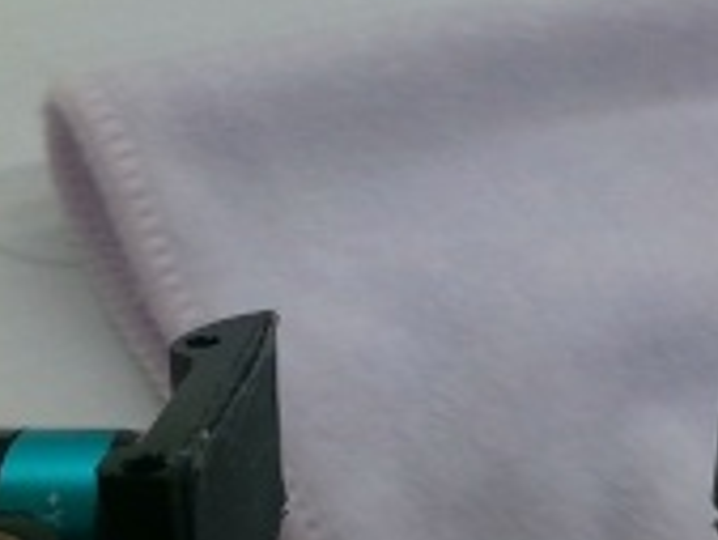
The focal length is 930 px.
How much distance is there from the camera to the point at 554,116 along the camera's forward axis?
0.18m

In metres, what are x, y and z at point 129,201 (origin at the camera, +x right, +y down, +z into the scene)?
(-0.032, -0.009, 0.131)

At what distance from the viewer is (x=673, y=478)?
0.404 ft

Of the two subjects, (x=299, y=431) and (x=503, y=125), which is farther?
(x=503, y=125)

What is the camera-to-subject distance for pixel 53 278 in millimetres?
142

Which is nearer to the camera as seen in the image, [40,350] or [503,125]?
[40,350]

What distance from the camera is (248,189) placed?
0.490 ft

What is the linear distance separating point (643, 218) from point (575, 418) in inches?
2.30

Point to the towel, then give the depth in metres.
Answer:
(698, 150), 0.190 metres

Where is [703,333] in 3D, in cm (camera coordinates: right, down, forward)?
(6.0, 1.1, 15.7)

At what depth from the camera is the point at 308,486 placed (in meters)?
0.11

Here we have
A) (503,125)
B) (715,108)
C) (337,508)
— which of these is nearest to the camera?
(337,508)

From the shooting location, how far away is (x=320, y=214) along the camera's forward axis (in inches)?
6.06

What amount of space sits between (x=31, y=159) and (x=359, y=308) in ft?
0.21

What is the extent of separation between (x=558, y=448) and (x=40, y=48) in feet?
0.40

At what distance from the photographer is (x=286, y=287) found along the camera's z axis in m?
0.14

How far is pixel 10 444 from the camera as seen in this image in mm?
79
